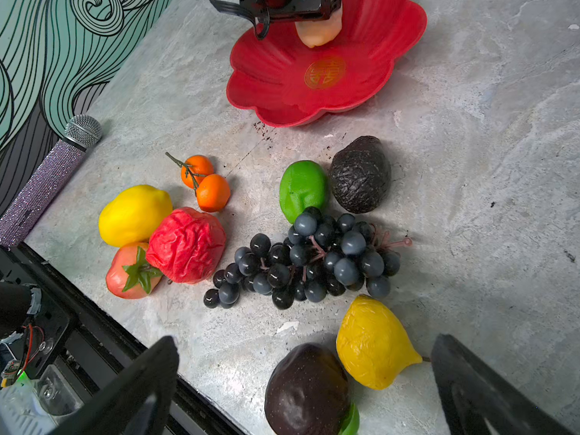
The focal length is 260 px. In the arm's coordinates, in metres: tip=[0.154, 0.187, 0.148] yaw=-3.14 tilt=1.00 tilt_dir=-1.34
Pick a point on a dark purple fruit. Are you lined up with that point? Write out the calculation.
Dark purple fruit: pixel (306, 390)
Going straight down, the gripper lands at: (348, 350)
Offset right in the image ~ -0.027 m
Offset up in the image ~ -0.021 m
Image right, in the arm's axes = (cos(yaw), sin(yaw)) = (cos(-3.14), sin(-3.14)) = (-1.000, -0.002)
Image up, in the arm's axes = (-sin(yaw), cos(yaw)) = (0.002, -1.000)
Move = offset right * image right + offset up * image up = -0.027 * (-1.000, -0.002) + (-0.021) * (0.002, -1.000) = (0.027, 0.021) m
Target = tip + move = (0.154, 0.187) + (0.027, 0.021) = (0.181, 0.208) m
Length of the move = sqrt(0.027**2 + 0.021**2) = 0.034 m
Lined up (within 0.02 m)? 0.034 >= 0.02, so no
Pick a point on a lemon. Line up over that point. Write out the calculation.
Lemon: pixel (372, 342)
Going straight down, the gripper lands at: (348, 350)
Offset right in the image ~ 0.016 m
Offset up in the image ~ 0.004 m
Image right, in the arm's axes = (cos(yaw), sin(yaw)) = (cos(-3.14), sin(-3.14)) = (-1.000, -0.002)
Image up, in the arm's axes = (-sin(yaw), cos(yaw)) = (0.002, -1.000)
Move = offset right * image right + offset up * image up = 0.016 * (-1.000, -0.002) + 0.004 * (0.002, -1.000) = (-0.016, -0.004) m
Target = tip + move = (0.154, 0.187) + (-0.016, -0.004) = (0.138, 0.183) m
Length of the move = sqrt((-0.016)**2 + (-0.004)**2) = 0.016 m
Already lined up (within 0.02 m)? 0.016 < 0.02, so yes
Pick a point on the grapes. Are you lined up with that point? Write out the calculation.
Grapes: pixel (308, 262)
Going straight down, the gripper lands at: (348, 350)
Offset right in the image ~ -0.030 m
Offset up in the image ~ 0.061 m
Image right, in the arm's axes = (cos(yaw), sin(yaw)) = (cos(-3.14), sin(-3.14)) = (-1.000, -0.002)
Image up, in the arm's axes = (-sin(yaw), cos(yaw)) = (0.002, -1.000)
Move = offset right * image right + offset up * image up = -0.030 * (-1.000, -0.002) + 0.061 * (0.002, -1.000) = (0.030, -0.061) m
Target = tip + move = (0.154, 0.187) + (0.030, -0.061) = (0.184, 0.126) m
Length of the move = sqrt(0.030**2 + (-0.061)**2) = 0.068 m
Lined up (within 0.02 m)? 0.068 >= 0.02, so no
